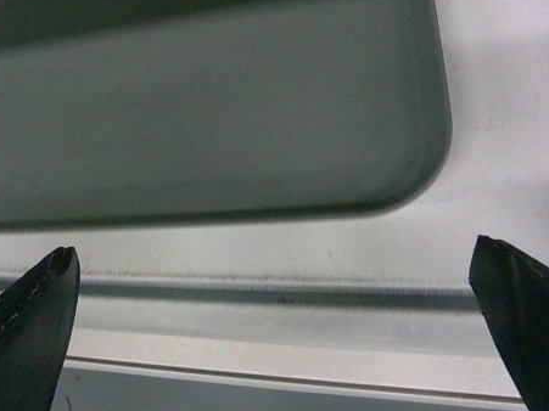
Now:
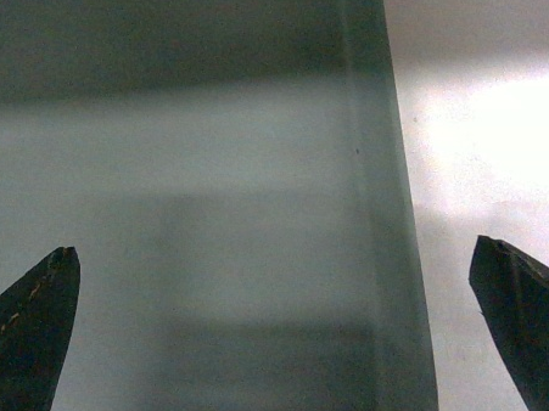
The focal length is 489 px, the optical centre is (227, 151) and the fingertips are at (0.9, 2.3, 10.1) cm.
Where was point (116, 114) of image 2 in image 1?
[256, 13]
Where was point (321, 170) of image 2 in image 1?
[385, 34]
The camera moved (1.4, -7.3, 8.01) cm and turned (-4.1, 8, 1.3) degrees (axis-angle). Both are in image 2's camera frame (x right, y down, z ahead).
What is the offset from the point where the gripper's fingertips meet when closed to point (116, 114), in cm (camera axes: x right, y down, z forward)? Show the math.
Same point in image 1: (256, 13)
Lens distortion: small
Corrected for the turn = (256, 13) rotated by (4.1, -8, -1.3) degrees = (184, -26)
Disparity in y = -26 - 114 = -140 px
Pixels from centre = -26 - 151 = -177 px
Depth = (focal length * move down - pixels from centre * move ahead) / disparity = (489 * (-7.3) - (-177) * 8.01) / (-140) = (-3569.7 - (-1417.77)) / (-140) = -2151.93 / (-140) = 15.4 cm
Right of the camera = (x - centre x) * depth / focal length = (116 - 227) * 15.4 / 489 = -3.5 cm
Down from the camera = (y - centre y) * depth / focal length = (114 - 151) * 15.4 / 489 = -1.2 cm
From the fingertips = (right, down, depth) - fingertips = (-3.5, -1.2, 15.4) - (0.9, 2.3, 10.1) = (-4.4, -3.5, 5.3) cm
Between the fingers? no
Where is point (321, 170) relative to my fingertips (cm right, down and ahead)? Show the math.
Same point in image 1: (385, 34)
Lens distortion: small
Corrected for the turn = (385, 34) rotated by (4.1, -8, -1.3) degrees = (312, -2)
Disparity in y = -2 - 170 = -172 px
Pixels from centre = -2 - 151 = -153 px
Depth = (focal length * move down - pixels from centre * move ahead) / disparity = (489 * (-7.3) - (-153) * 8.01) / (-172) = (-3569.7 - (-1225.53)) / (-172) = -2344.17 / (-172) = 13.6 cm
Right of the camera = (x - centre x) * depth / focal length = (321 - 227) * 13.6 / 489 = 2.6 cm
Down from the camera = (y - centre y) * depth / focal length = (170 - 151) * 13.6 / 489 = 0.5 cm
From the fingertips = (right, down, depth) - fingertips = (2.6, 0.5, 13.6) - (0.9, 2.3, 10.1) = (1.7, -1.8, 3.5) cm
Between the fingers? no
